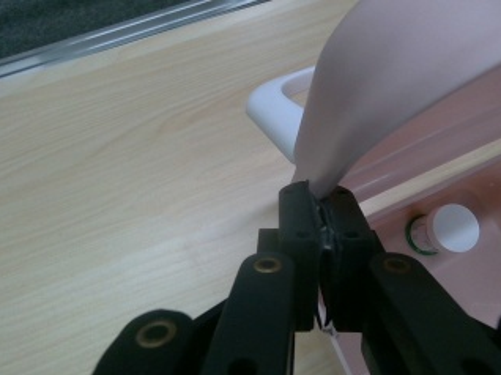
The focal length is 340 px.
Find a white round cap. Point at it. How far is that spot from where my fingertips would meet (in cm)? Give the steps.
Where the fingertips would meet: at (309, 211), depth ≈ 11.4 cm
White round cap: at (452, 224), depth ≈ 27.9 cm
Forward = object depth − fingertip depth = 27.9 − 11.4 = 16.5 cm
Right of the fingertips ≈ 13.2 cm
Down from the fingertips ≈ 2.1 cm
Total distance = √(forward² + right² + down²) = √(16.5² + 13.2² + 2.1²) = 21.2 cm
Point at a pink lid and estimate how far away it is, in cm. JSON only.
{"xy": [443, 74], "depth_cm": 6.7}
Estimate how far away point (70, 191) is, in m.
0.325
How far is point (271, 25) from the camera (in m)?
0.383
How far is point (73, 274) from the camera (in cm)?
30.6
